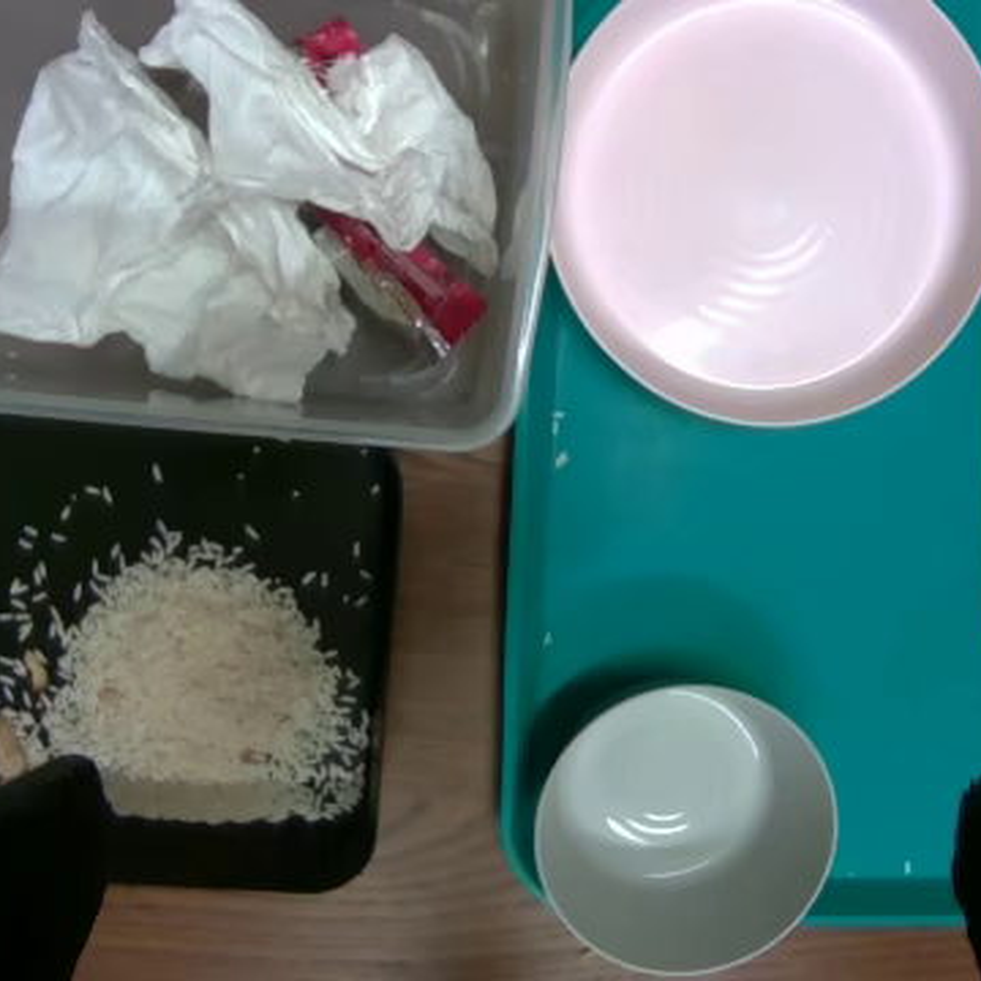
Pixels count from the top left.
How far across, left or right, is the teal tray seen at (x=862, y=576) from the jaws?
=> 14.2 cm right.
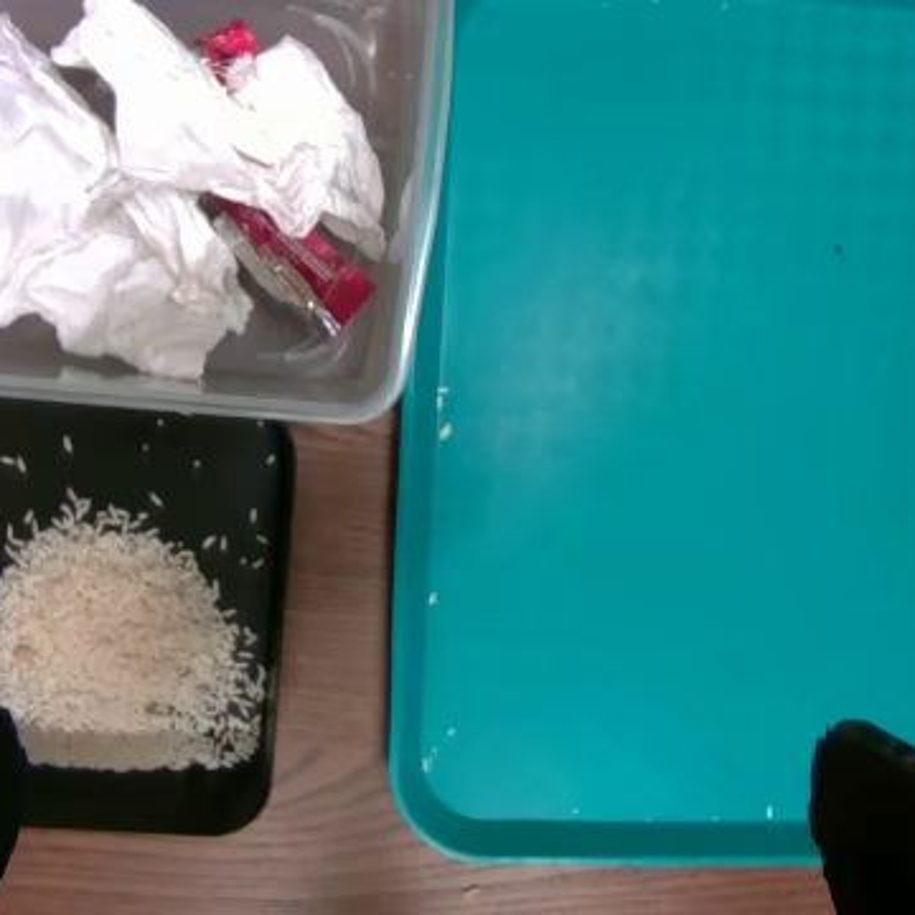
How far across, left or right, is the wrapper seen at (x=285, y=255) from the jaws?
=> 5.4 cm left.
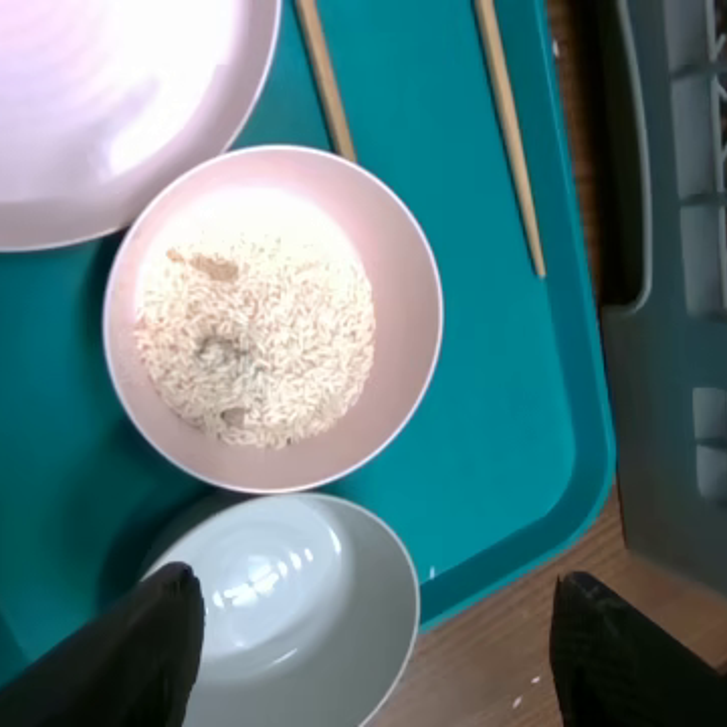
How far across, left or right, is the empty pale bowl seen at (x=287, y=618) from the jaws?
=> 4.1 cm left.
